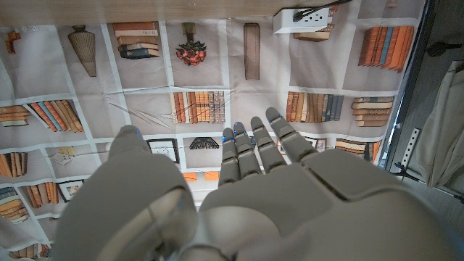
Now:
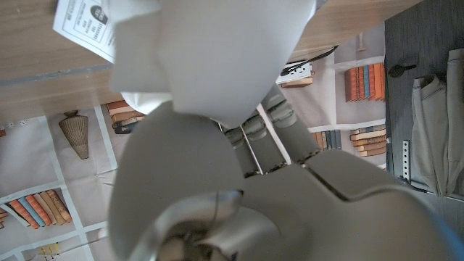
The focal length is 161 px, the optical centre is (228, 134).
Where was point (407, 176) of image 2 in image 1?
[404, 163]
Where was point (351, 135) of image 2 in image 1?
[354, 103]
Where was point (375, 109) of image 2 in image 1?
[386, 78]
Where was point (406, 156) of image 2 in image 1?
[411, 144]
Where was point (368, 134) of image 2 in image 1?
[371, 104]
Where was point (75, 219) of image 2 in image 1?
[86, 130]
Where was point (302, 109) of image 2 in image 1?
[311, 66]
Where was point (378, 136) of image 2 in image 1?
[381, 108]
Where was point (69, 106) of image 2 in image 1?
[76, 19]
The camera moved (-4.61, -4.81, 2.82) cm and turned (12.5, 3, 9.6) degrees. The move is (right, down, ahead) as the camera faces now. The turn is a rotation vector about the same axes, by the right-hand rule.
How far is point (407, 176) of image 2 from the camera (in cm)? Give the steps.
In image 1: (404, 163)
Lens distortion: small
Corrected for the turn = (404, 163) rotated by (-12.5, -3, -9.6) degrees = (399, 169)
Parallax in x = 399 - 407 = -8 px, too small to triangulate
Depth by eye ~ 142.3 cm
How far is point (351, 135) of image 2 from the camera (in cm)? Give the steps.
In image 1: (354, 103)
Lens distortion: small
Corrected for the turn = (354, 103) rotated by (-12.5, -3, -9.6) degrees = (334, 120)
Parallax in x = 334 - 351 = -17 px
Pixels from centre = 334 - 228 = 106 px
Depth = (focal length * move right - pixels from centre * move ahead) / parallax = (161 * (-4.61) - 106 * 2.82) / (-17) = (-742.21 - 298.92) / (-17) = -1041.13 / (-17) = 61.2 cm
